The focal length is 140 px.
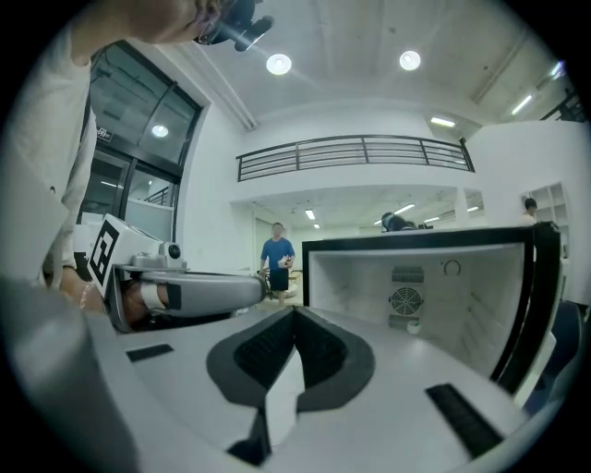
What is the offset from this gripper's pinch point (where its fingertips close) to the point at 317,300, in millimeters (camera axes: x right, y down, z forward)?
(50, 91, 197)

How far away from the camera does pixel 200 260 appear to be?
229.7 centimetres

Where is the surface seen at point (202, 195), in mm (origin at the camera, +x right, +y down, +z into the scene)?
(-1891, -850, 2355)

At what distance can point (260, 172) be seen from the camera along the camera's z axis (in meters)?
3.197

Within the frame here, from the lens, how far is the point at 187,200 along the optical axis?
203.5 centimetres

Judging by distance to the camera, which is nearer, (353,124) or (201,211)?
(201,211)

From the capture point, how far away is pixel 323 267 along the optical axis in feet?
1.072

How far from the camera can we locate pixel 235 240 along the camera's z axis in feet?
11.195

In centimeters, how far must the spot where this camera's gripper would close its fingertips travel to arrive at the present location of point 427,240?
20.2

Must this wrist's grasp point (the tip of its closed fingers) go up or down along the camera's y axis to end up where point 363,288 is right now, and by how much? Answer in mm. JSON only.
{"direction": "down", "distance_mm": 109}

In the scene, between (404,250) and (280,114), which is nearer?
(404,250)

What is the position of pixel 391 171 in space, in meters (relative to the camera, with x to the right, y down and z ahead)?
(1.916, -1.377, 2.366)

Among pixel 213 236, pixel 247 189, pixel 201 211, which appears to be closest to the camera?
pixel 201 211

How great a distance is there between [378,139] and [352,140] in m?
0.652

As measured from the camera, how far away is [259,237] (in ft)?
15.758

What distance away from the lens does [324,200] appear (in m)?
3.765

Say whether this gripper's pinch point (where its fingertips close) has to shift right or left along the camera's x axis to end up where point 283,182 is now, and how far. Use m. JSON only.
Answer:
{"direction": "left", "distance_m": 0.306}

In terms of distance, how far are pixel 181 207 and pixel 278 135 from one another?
296.5cm

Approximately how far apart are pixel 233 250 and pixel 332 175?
290.5 centimetres

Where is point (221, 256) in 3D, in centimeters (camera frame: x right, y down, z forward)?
(-173.1, 40.2, 285.5)

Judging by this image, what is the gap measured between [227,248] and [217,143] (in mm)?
2493

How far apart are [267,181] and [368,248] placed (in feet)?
10.241

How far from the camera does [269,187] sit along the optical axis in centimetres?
291.8

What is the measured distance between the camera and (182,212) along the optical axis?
1989mm

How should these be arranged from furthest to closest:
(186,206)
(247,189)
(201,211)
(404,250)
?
1. (247,189)
2. (201,211)
3. (186,206)
4. (404,250)

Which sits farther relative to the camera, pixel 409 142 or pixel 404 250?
pixel 409 142

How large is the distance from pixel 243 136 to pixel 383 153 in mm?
3948
